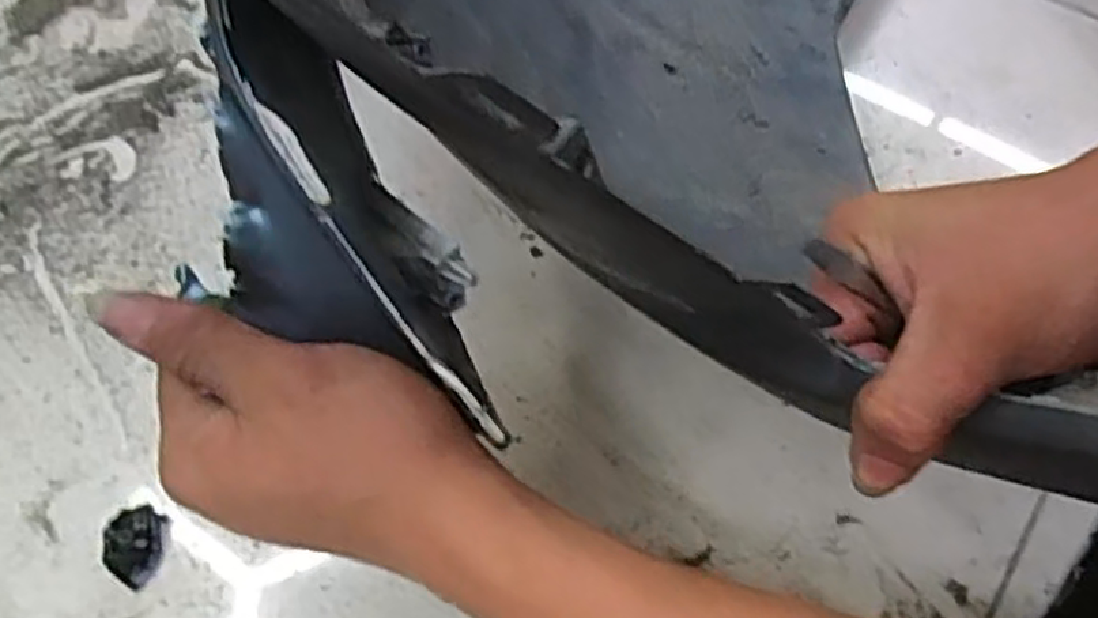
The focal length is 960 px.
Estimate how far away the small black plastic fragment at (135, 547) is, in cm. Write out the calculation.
Endpoints: (139, 505), (138, 591)
Actual size ≈ 3.8 cm
Size in the image = √((139 - 138)² + (591 - 505)²) = 86 px
Depth = focal length · actual size / size in the image = 960 · 3.8 / 86 = 42.4 cm
